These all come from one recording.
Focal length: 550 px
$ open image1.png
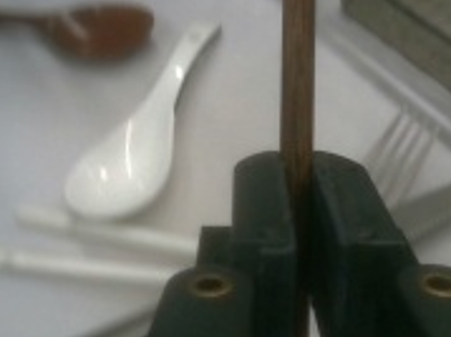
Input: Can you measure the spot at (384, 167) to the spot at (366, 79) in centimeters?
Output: 5.2cm
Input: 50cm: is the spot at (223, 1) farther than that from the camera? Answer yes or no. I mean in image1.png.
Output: no
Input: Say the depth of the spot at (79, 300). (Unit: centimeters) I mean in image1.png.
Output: 23.2cm
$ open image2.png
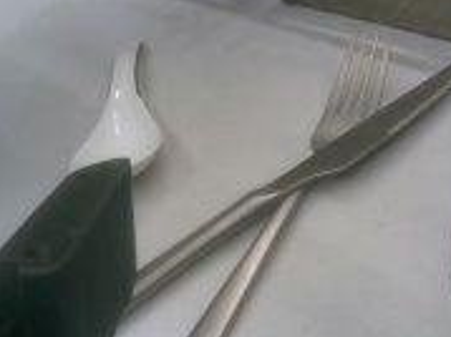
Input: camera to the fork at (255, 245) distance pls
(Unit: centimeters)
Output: 20.8cm
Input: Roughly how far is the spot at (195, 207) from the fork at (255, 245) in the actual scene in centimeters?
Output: 3.9cm
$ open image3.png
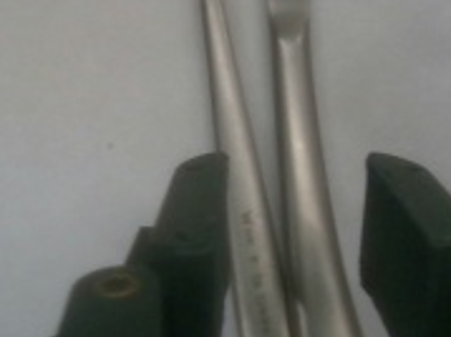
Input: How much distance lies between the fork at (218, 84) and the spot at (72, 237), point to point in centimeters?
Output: 5.7cm
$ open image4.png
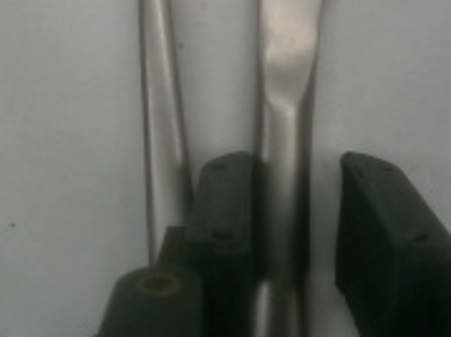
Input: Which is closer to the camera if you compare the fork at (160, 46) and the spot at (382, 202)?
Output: the spot at (382, 202)
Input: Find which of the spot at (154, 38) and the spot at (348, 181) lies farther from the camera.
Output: the spot at (154, 38)
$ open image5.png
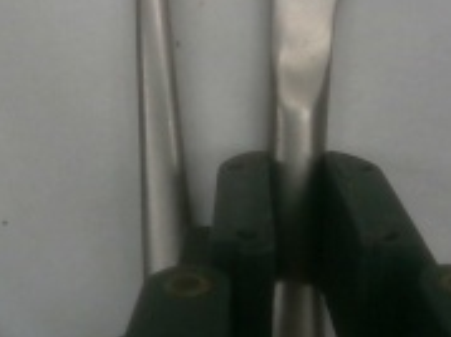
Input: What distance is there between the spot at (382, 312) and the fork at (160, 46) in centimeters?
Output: 6.5cm
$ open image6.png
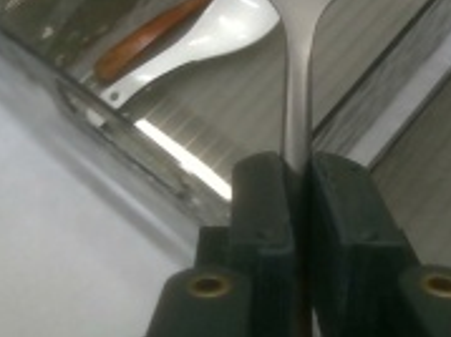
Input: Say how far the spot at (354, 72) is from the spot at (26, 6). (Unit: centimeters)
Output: 17.8cm
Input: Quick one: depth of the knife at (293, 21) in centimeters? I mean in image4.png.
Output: 10.8cm
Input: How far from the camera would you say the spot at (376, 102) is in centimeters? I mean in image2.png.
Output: 24.7cm
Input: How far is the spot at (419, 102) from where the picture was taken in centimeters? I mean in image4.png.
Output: 10.8cm
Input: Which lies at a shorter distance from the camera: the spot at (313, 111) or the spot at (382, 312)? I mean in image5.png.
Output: the spot at (382, 312)
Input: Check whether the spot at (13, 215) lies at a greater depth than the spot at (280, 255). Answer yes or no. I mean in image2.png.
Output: yes
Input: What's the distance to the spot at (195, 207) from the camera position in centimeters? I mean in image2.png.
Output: 23.5cm
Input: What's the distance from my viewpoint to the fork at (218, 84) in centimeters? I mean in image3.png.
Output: 15.4cm
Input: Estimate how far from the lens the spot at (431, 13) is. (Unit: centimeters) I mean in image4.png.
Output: 10.7cm
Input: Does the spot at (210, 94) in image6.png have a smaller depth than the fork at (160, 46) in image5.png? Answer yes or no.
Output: no
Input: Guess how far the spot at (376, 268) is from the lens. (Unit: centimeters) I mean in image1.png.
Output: 6.9cm
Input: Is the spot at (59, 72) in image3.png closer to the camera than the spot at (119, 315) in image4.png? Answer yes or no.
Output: no
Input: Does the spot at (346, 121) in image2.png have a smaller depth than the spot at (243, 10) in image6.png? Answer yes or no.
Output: yes
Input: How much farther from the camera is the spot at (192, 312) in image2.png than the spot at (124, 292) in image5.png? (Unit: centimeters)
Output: 8.6cm
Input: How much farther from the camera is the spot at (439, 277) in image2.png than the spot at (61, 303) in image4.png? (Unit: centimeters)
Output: 6.9cm
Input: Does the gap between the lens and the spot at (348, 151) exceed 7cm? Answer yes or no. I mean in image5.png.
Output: yes
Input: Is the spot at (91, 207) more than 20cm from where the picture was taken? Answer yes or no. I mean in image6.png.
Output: yes
